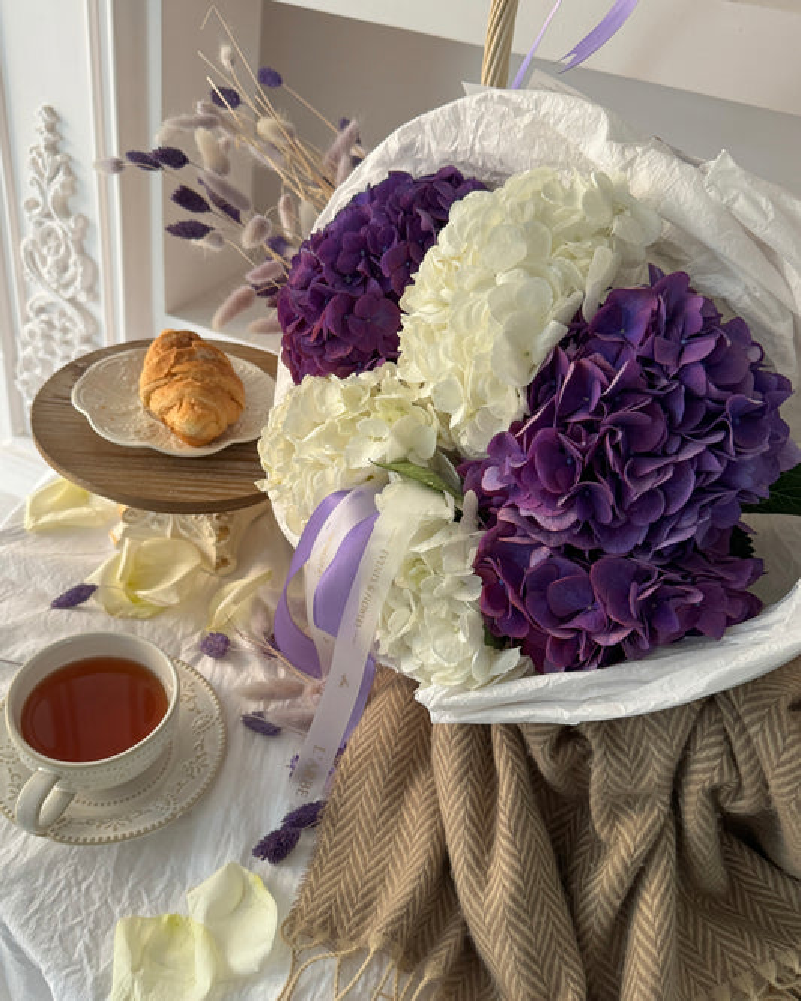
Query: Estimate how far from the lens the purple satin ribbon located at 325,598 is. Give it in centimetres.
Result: 107.0
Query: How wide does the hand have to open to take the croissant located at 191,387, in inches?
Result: 3.7
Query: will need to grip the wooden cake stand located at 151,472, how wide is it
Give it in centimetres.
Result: 24.4
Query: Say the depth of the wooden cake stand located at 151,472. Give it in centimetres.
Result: 129.3
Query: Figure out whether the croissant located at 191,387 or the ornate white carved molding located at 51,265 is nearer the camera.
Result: croissant
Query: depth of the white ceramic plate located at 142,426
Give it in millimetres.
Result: 1341
